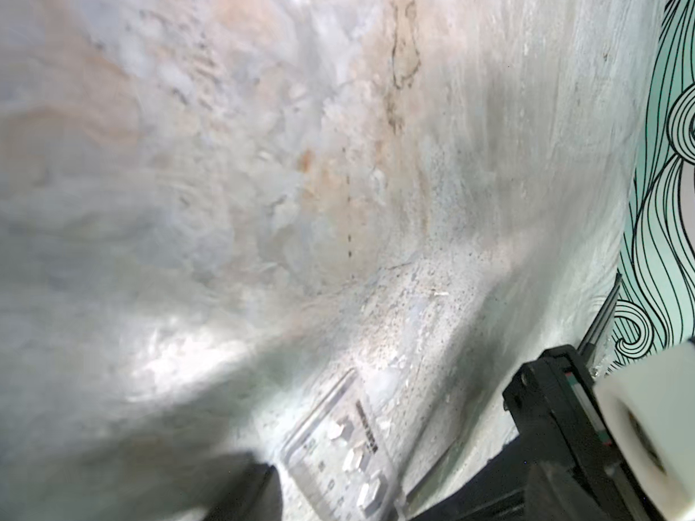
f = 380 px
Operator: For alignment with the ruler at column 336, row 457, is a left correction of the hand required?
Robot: yes
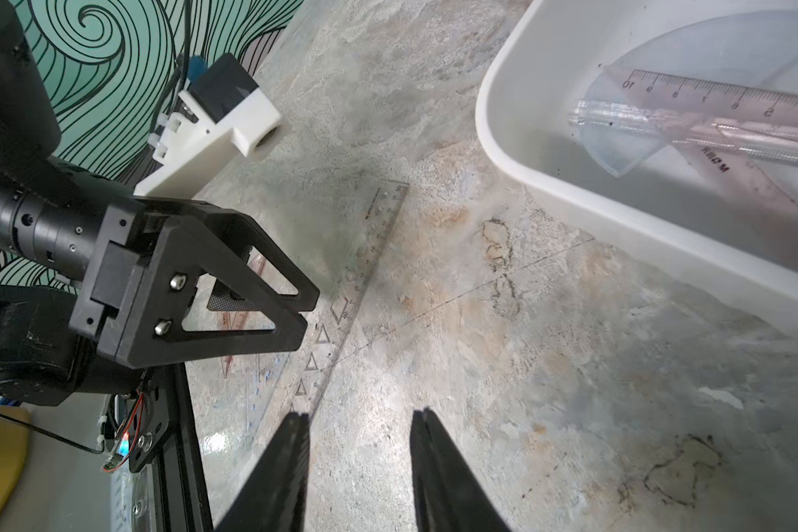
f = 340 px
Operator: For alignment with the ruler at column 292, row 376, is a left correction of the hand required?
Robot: yes
